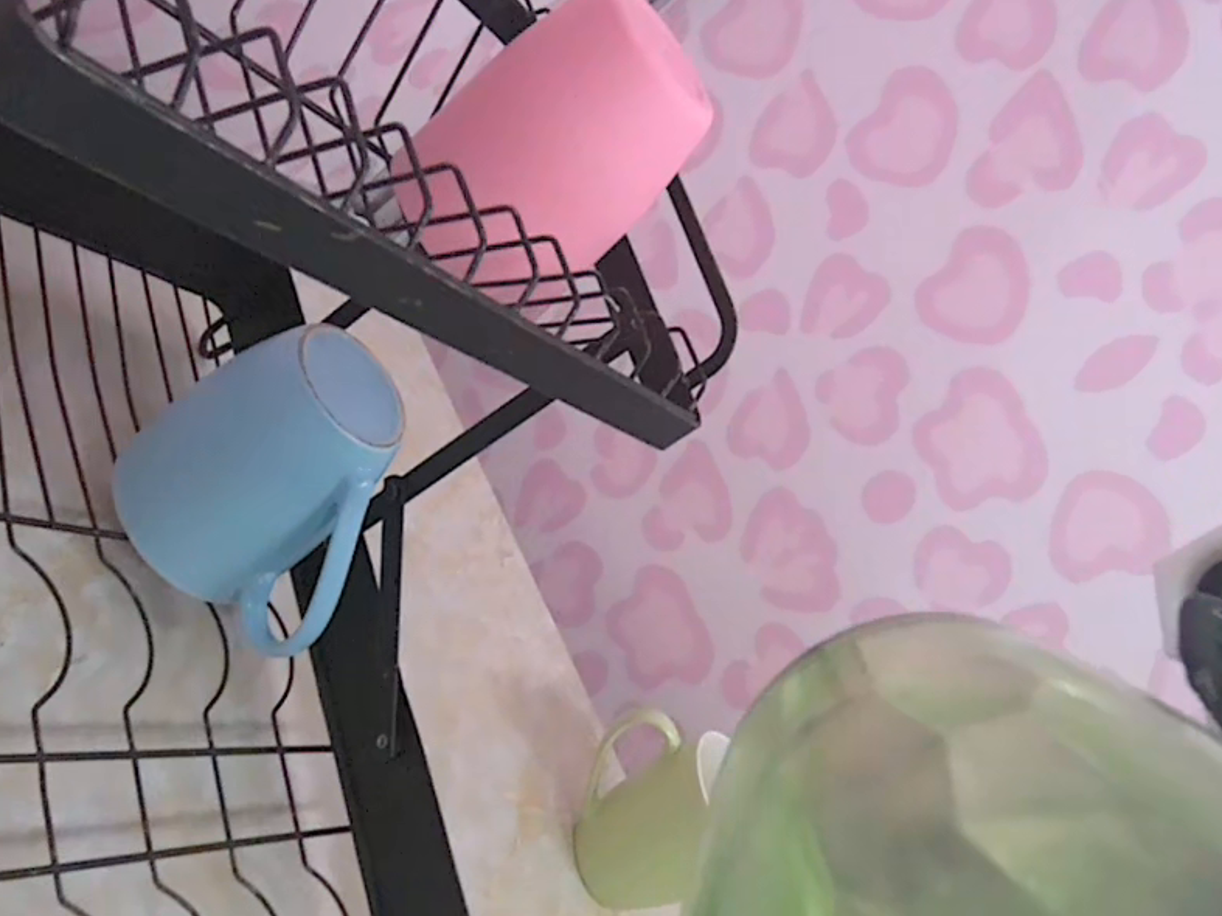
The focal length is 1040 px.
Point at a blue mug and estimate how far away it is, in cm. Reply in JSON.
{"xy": [253, 468], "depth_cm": 41.2}
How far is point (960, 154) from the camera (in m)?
0.682
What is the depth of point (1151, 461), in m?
0.657
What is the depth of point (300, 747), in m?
0.462
